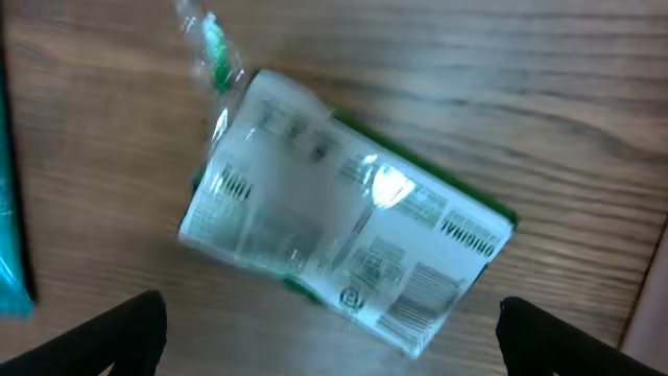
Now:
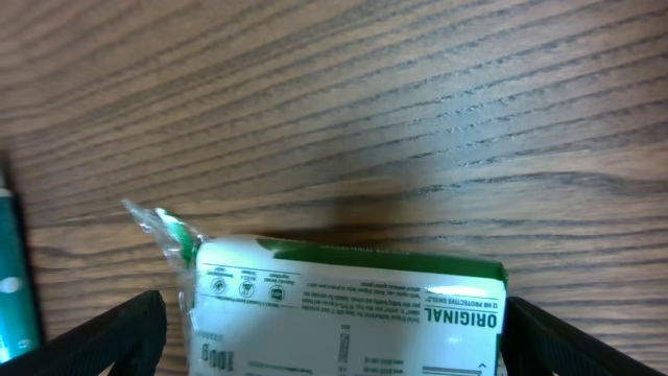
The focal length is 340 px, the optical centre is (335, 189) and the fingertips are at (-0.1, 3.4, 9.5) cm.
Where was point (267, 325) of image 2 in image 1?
[298, 175]
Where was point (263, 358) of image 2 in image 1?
[282, 201]
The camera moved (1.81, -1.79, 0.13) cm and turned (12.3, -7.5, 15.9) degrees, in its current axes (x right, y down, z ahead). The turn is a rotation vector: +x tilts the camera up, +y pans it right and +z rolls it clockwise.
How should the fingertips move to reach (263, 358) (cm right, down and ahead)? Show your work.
In image 1: (282, 201)
Lens distortion: small
Without the rotation = (282, 201) rotated by (-12.3, 7.5, -15.9) degrees = (341, 283)
Shift in x = 341 - 263 = 78 px
Pixels from centre = 341 - 335 = 6 px
Depth = (focal length × move right - pixels from centre × move ahead) / shift = (340 × 1.81 - 6 × 0.13) / 78 = (615.4 - 0.78) / 78 = 614.62 / 78 = 7.9 cm
Right of the camera = (x - centre x) × depth / focal length = (263 - 335) × 7.9 / 340 = -1.7 cm
Down from the camera = (y - centre y) × depth / focal length = (358 - 189) × 7.9 / 340 = 3.9 cm
Offset = (right, down, depth) - fingertips = (-1.7, 3.9, 7.9) - (-0.1, 3.4, 9.5) = (-1.6, 0.5, -1.6) cm
If I closed now, would that point be between the fingertips? yes
